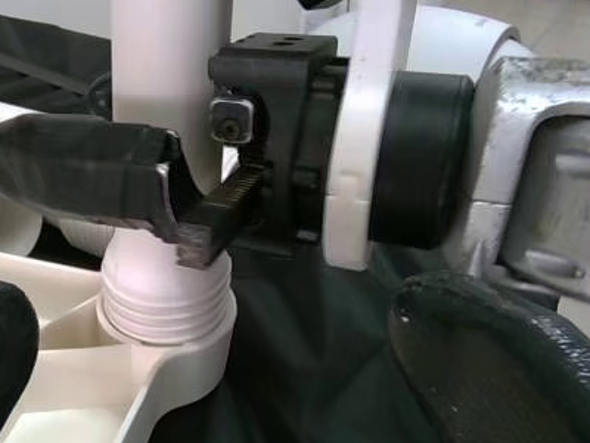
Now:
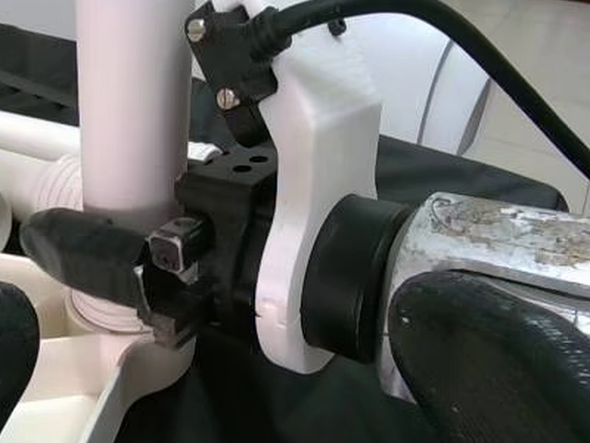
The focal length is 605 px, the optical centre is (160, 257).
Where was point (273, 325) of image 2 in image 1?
moved
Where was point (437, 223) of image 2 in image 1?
moved
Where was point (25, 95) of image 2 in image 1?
[65, 92]
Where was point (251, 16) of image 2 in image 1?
moved
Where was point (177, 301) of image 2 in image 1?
moved
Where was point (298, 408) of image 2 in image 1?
[330, 404]
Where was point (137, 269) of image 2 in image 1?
moved
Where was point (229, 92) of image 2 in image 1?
moved
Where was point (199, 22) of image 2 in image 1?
moved
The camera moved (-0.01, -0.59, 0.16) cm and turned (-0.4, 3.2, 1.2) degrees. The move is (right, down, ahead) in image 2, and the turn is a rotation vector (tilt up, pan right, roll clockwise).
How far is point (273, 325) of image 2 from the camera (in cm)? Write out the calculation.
In image 1: it moved, so can't triangulate
Estimated depth ~ 17.8 cm
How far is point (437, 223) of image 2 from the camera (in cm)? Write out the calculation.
In image 1: it moved, so can't triangulate
Estimated depth ~ 15.2 cm
